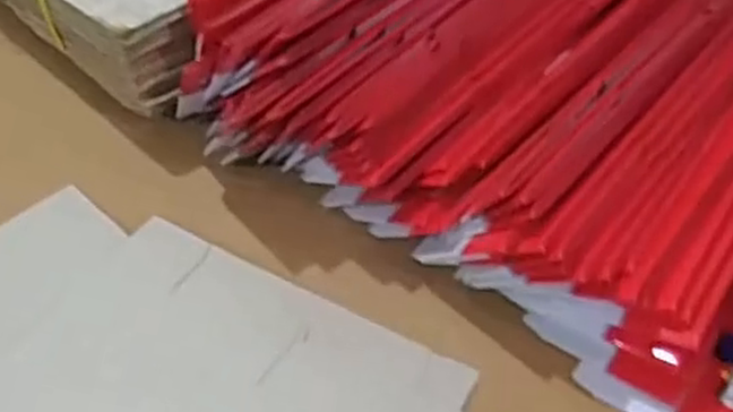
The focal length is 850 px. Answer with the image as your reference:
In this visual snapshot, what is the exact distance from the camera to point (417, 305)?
577 millimetres

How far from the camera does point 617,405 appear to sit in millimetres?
514

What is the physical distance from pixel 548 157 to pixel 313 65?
0.178 metres

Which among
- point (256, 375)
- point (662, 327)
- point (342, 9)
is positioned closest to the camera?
point (662, 327)

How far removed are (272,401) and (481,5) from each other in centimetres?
31.8

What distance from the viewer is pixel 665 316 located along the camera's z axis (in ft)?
1.578

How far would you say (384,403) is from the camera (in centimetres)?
51.8

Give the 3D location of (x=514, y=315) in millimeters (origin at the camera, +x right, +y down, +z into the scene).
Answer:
(98, 72, 566)

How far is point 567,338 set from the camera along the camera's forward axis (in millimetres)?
547

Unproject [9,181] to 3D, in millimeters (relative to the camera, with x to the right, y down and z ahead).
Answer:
(-279, -20, 678)

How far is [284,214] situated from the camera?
0.637 m

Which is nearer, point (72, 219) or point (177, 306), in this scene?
point (177, 306)

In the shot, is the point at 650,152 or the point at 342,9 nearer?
the point at 650,152

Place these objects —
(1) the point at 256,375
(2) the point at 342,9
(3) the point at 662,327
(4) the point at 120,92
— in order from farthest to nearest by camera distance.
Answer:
1. (4) the point at 120,92
2. (2) the point at 342,9
3. (1) the point at 256,375
4. (3) the point at 662,327

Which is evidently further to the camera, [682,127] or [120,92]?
[120,92]

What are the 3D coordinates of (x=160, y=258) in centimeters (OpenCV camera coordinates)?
(-14.2, 3.5, 59.6)

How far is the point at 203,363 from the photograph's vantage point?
536 millimetres

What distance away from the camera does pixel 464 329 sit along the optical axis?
0.560m

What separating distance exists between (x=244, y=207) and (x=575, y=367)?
267 millimetres

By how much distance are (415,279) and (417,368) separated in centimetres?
7.6

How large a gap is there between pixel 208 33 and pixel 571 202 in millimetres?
276

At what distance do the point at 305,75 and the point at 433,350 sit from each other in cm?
20.2

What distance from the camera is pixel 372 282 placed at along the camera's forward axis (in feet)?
1.944
